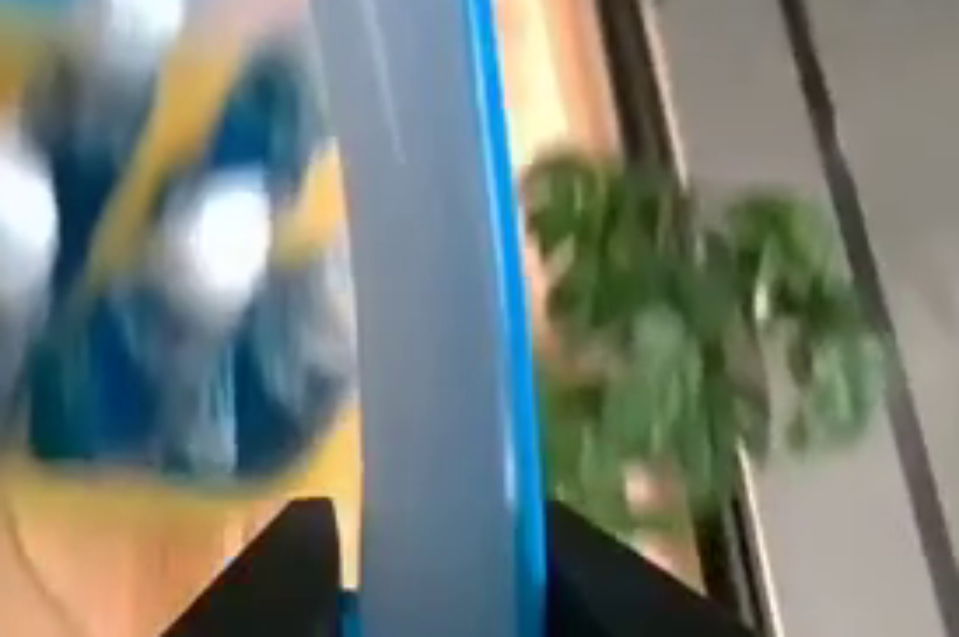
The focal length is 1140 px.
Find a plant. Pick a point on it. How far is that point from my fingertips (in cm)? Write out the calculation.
Where the fingertips would meet: pixel (441, 540), depth ~ 10.9 cm
Plant: pixel (701, 292), depth ~ 46.1 cm
Ahead = object depth - fingertip depth = 46.1 - 10.9 = 35.2 cm
Right of the fingertips ~ 14.0 cm
Down from the fingertips ~ -4.1 cm
Straight-line distance = sqrt(ahead**2 + right**2 + down**2) = sqrt(35.2**2 + 14.0**2 + (-4.1)**2) = 38.1 cm
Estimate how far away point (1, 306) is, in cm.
29.7
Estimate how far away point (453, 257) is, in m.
0.076
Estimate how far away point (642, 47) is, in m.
0.655
